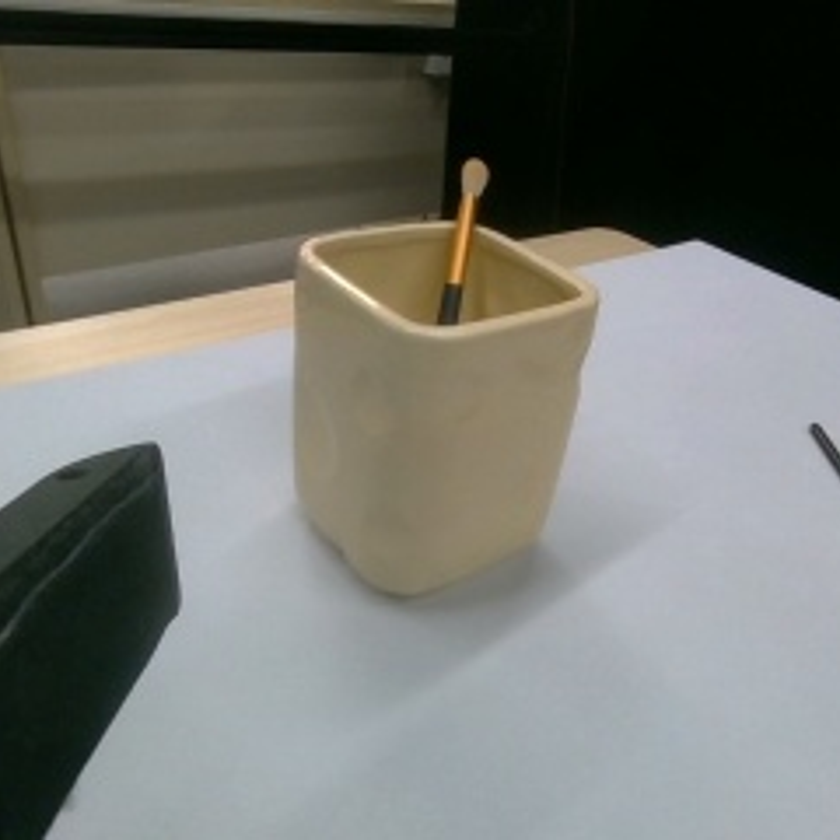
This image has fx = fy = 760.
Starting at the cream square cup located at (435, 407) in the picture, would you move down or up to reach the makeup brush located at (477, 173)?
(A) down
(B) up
(B)
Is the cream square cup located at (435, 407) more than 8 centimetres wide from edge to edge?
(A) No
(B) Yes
(B)
